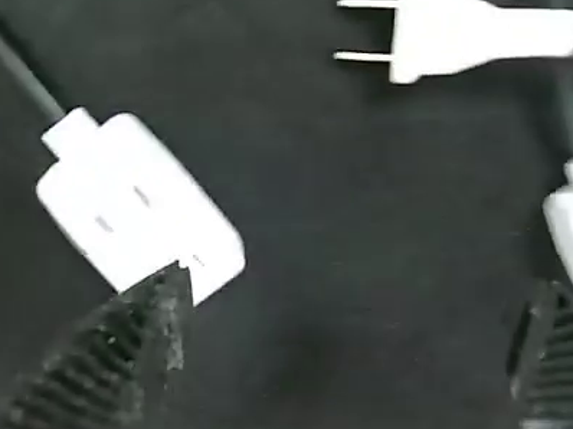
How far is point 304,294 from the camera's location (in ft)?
0.64

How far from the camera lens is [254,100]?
6.87 inches

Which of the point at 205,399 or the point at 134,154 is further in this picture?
the point at 205,399

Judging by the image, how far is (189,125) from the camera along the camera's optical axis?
175 millimetres

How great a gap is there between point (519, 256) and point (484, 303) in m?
0.02

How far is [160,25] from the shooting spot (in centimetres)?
16.5

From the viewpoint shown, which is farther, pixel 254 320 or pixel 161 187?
pixel 254 320

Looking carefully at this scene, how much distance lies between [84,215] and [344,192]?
0.07 m

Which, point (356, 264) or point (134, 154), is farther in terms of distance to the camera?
point (356, 264)

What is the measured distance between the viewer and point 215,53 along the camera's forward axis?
169 mm

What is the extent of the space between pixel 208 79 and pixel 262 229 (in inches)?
1.78

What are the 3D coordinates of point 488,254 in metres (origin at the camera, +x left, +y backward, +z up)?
(-0.060, -0.199, -0.012)

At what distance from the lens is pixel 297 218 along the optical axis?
18.7cm

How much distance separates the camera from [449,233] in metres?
0.20

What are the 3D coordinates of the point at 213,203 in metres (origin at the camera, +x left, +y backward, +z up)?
(0.020, -0.183, 0.003)

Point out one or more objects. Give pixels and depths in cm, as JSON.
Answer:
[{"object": "black cloth", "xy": [343, 225], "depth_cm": 19.0}, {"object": "two-prong plug", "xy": [461, 28], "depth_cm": 15.7}, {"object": "slotted socket", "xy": [138, 213], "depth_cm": 16.9}]

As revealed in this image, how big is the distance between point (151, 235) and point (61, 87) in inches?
1.79

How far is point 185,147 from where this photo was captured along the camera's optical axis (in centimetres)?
17.7
